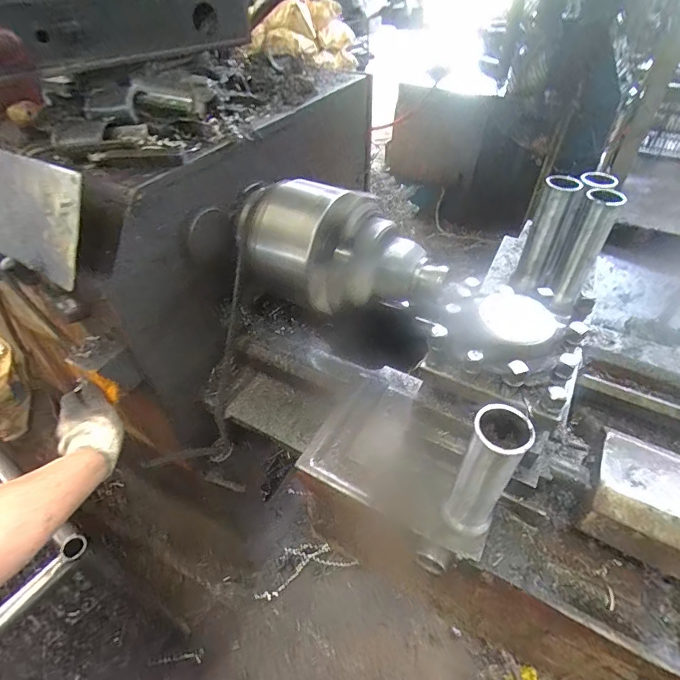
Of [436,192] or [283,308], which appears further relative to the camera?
[436,192]

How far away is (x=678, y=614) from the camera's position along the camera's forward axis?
0.438m

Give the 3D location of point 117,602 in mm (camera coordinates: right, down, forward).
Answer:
(-466, 549, 863)

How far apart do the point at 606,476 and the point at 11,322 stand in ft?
3.380

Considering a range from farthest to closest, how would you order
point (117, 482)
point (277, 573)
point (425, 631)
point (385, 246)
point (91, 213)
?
point (117, 482) > point (277, 573) > point (425, 631) > point (385, 246) > point (91, 213)

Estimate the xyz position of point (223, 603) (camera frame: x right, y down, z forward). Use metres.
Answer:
(-0.340, 0.767, 1.201)

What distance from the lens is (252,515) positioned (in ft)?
4.209

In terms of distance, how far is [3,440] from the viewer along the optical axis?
4.879 feet

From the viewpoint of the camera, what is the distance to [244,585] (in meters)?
1.224

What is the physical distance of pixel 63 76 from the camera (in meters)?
0.629

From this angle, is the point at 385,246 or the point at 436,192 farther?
the point at 436,192

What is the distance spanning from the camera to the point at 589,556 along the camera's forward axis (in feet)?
1.568

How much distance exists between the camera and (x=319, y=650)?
1.132 m

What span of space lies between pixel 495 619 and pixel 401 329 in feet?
2.111

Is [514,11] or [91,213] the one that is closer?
[91,213]

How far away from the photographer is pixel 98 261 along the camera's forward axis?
0.546m

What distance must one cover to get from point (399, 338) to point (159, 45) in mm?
770

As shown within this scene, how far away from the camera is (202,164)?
0.607 metres

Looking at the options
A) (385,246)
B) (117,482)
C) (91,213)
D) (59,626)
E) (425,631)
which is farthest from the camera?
(117,482)

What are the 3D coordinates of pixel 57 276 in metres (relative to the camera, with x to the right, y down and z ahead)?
(-0.354, -0.080, 0.518)

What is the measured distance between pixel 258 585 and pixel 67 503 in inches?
36.73

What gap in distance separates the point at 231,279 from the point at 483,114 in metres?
2.101

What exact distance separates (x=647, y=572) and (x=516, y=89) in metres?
2.324
